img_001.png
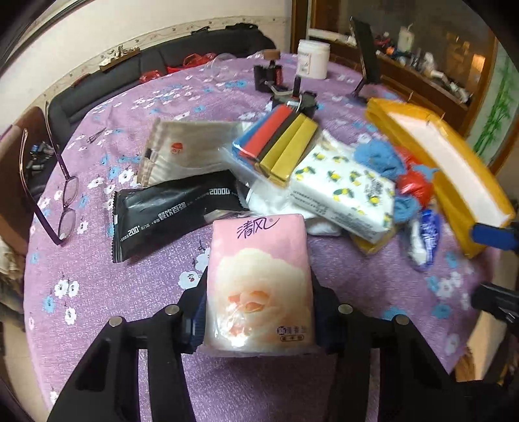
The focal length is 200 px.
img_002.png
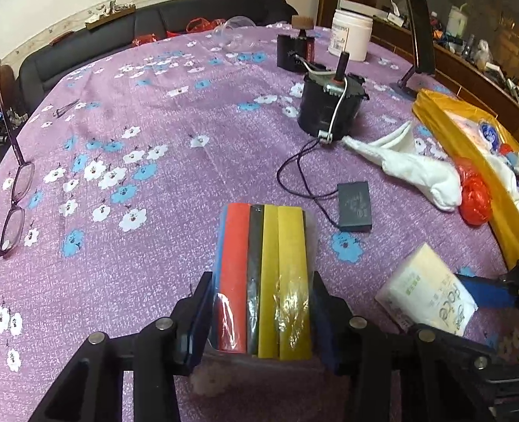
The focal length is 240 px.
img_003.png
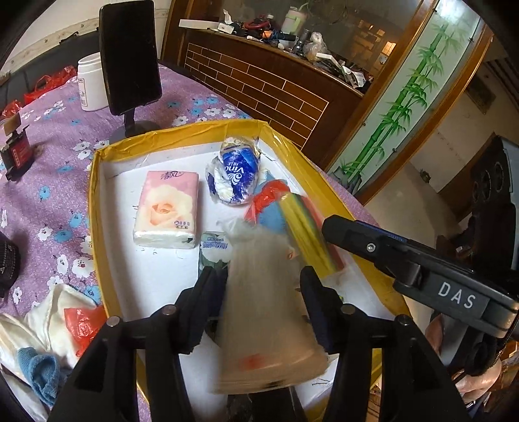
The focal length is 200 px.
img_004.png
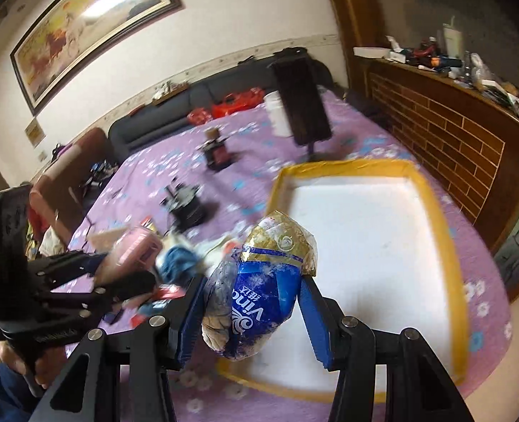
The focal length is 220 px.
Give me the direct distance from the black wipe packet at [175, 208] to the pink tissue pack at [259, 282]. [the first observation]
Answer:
approx 4 inches
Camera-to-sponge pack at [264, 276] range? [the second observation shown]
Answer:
I'd say 4 inches.
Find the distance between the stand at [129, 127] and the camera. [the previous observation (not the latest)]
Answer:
Close to 9 inches.
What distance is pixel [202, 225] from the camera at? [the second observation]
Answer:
6 inches.
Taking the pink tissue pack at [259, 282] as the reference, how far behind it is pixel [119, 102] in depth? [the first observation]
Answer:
Close to 12 inches.
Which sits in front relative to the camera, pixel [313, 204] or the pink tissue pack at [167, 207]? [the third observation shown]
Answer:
The pink tissue pack at [167, 207] is closer.
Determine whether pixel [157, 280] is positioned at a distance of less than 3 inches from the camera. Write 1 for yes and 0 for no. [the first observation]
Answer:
0
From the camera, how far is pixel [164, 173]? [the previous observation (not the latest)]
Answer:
It's about 7 inches away.
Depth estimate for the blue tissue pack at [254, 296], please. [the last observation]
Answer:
4 inches, roughly.
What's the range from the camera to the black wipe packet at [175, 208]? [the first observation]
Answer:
Around 6 inches.
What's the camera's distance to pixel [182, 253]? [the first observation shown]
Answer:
The depth is 6 inches.
